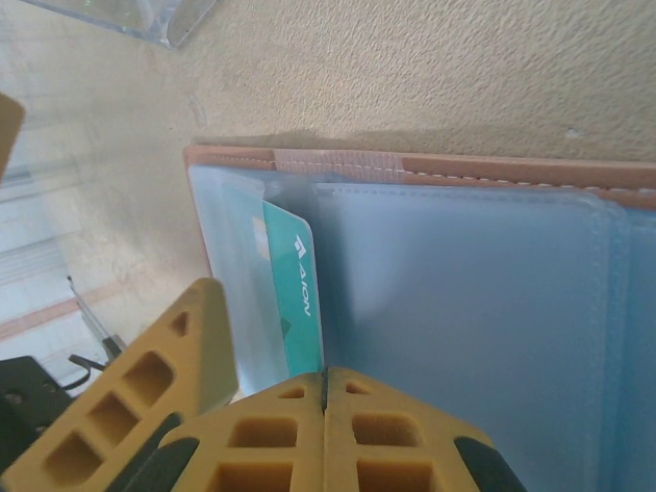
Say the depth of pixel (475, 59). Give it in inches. 2.6 in
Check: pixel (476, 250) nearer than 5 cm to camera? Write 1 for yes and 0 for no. 0
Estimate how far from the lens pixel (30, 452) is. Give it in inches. 3.7 in
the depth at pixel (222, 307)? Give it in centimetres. 12.1 cm
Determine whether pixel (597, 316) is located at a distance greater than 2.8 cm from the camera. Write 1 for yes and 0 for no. 1
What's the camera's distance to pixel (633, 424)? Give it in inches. 2.6 in
